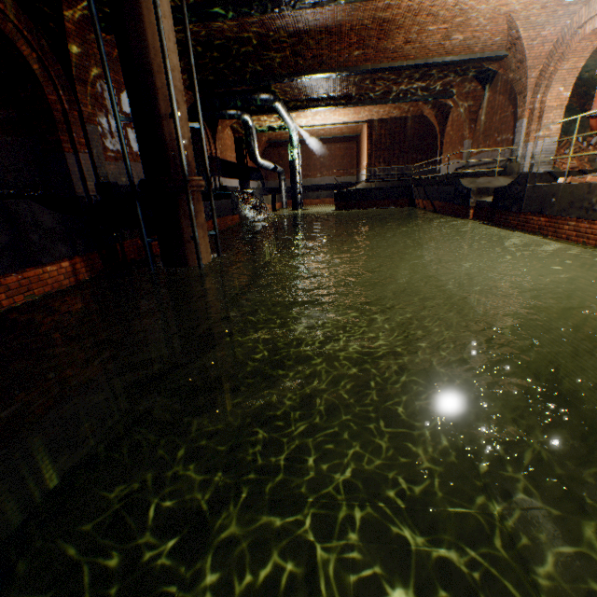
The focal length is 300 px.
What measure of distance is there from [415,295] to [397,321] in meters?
2.68

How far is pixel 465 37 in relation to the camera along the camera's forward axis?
9867 millimetres

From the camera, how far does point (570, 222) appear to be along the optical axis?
6.45 meters

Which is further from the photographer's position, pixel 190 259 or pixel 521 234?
pixel 521 234

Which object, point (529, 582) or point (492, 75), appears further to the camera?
point (492, 75)

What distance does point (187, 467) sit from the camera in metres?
6.10

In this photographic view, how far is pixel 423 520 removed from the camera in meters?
5.06

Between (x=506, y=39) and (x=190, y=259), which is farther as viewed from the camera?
(x=506, y=39)

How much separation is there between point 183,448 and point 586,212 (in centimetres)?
965

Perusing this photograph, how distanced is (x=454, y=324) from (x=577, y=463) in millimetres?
5928

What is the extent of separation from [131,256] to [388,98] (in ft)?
50.1

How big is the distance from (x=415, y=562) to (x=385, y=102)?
18.3 meters

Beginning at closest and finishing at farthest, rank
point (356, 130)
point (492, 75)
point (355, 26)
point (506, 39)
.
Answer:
point (355, 26)
point (506, 39)
point (492, 75)
point (356, 130)

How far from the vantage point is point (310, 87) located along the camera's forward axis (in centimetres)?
1414

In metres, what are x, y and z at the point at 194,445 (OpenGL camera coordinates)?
(-2.30, -3.25, -6.61)

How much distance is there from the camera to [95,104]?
29.0 ft

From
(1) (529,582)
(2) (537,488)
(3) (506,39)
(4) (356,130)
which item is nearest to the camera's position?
(1) (529,582)

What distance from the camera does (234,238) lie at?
1420 cm

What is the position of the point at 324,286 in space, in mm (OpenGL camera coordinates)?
(1556, 707, -18109)

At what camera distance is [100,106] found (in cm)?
902

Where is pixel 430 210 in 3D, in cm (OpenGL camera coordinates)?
(697, 465, -1576)

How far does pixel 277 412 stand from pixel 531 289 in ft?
24.2

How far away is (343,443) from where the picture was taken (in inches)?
271
